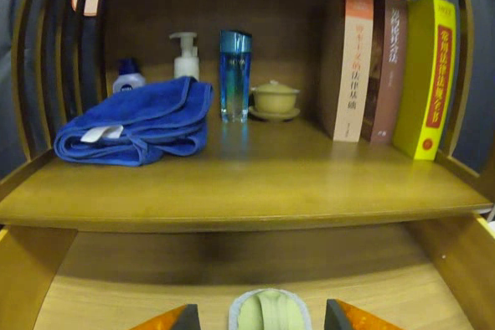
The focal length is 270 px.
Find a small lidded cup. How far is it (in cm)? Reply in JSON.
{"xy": [274, 99], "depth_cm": 41.8}
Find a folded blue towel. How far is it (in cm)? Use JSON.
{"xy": [135, 124], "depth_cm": 27.2}
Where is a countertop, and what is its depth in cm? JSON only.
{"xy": [252, 191], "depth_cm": 24.0}
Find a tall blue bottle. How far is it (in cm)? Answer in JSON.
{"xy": [234, 74], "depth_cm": 41.3}
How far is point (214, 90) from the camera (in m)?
0.467
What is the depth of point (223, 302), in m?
0.276
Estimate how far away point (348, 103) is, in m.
0.348
